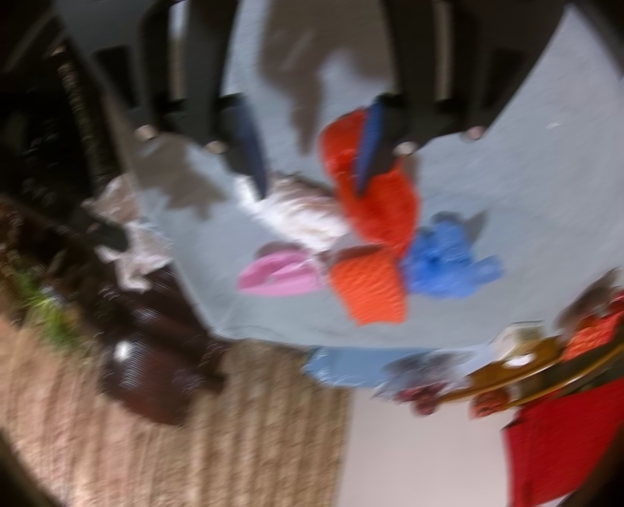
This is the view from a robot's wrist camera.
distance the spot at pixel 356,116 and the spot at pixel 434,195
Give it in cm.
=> 9.4cm.
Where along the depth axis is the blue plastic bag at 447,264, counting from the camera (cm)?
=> 17.5cm.
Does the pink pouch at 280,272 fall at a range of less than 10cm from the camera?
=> No.
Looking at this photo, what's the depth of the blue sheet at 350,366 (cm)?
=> 59.5cm.
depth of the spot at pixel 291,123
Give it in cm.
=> 14.6cm.
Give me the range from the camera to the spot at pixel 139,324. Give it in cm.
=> 126.1cm.
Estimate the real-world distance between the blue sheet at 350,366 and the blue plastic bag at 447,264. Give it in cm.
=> 51.6cm.
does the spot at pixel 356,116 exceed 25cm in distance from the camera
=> No.
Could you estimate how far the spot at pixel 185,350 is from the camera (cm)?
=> 140.5cm.
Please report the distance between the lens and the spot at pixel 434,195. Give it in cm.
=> 17.4cm.
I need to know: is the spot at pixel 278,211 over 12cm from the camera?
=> Yes.
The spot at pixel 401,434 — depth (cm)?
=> 140.5cm.
